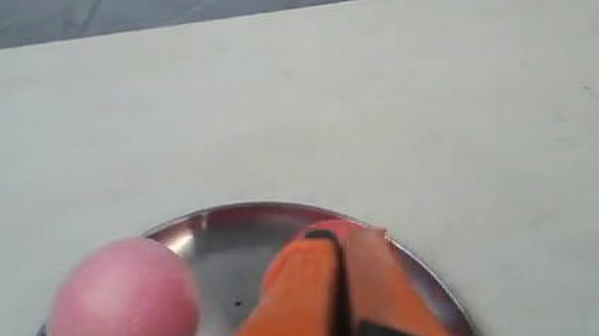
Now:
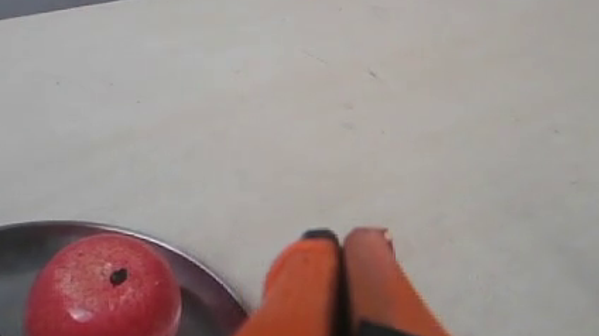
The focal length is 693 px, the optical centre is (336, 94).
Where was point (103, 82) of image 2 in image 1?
[324, 79]
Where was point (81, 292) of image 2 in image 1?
hidden
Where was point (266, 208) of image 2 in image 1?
[477, 214]
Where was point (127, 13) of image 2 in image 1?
[344, 15]
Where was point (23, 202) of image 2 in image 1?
[257, 183]
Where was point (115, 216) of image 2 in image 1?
[335, 205]
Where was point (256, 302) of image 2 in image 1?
[469, 306]
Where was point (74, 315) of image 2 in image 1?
hidden
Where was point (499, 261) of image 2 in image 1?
out of view
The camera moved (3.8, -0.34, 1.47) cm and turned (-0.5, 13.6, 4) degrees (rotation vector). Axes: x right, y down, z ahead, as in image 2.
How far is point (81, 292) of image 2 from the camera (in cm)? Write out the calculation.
In image 1: hidden, so can't triangulate
Estimated depth: about 35.0 cm
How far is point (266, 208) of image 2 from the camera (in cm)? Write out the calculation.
In image 1: (477, 214)
Lens distortion: small
Corrected for the turn = (477, 214) rotated by (0.5, -13.6, -4) degrees = (318, 201)
Parallax in x = 318 - 266 = 52 px
Pixels from centre = 318 - 336 = -18 px
Depth = (focal length * move right - pixels from centre * move ahead) / parallax = (693 * 3.8 - (-18) * 1.47) / 52 = (2633.4 - (-26.46)) / 52 = 2659.86 / 52 = 51.2 cm
